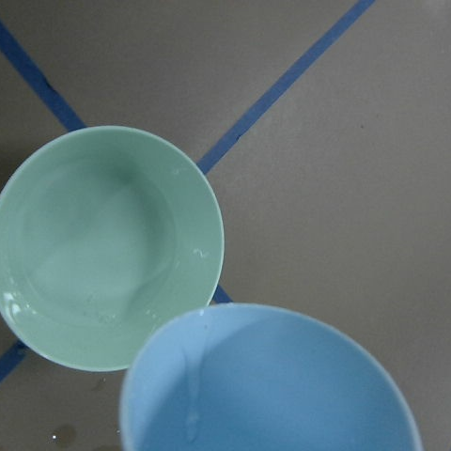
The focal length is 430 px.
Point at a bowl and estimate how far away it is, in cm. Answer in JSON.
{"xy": [104, 235], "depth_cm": 25.0}
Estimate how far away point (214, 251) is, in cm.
24.7
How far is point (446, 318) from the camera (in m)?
0.419
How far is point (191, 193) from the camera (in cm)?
24.3
